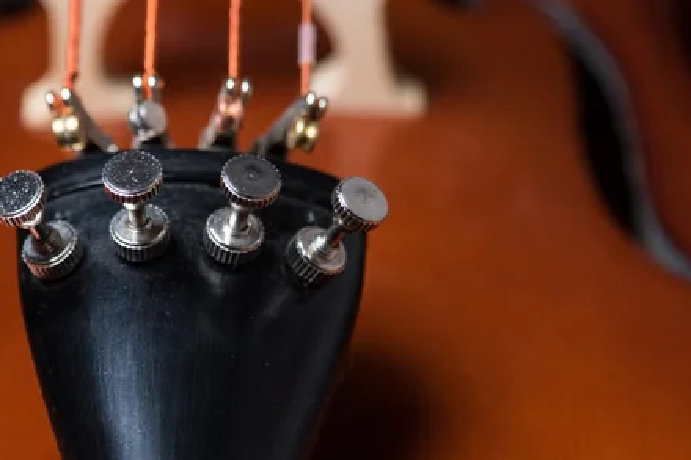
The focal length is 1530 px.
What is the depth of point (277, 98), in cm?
37.4
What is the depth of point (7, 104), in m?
0.372
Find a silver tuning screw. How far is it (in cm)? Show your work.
Pixel: (239, 215)
Opposite edges: (225, 262), (258, 157)
Span in the image = √((258 - 225)² + (262 - 157)²) = 110 px
True span ≈ 1.8 cm
Distance = focal length · true span / span in the image = 1530 · 1.8 / 110 = 25.0 cm
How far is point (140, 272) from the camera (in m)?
0.260
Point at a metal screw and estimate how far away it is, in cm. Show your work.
Pixel: (137, 211)
Opposite edges: (129, 151), (143, 261)
Span in the image = √((143 - 129)² + (261 - 151)²) = 111 px
True span ≈ 1.9 cm
Distance = focal length · true span / span in the image = 1530 · 1.9 / 111 = 26.2 cm
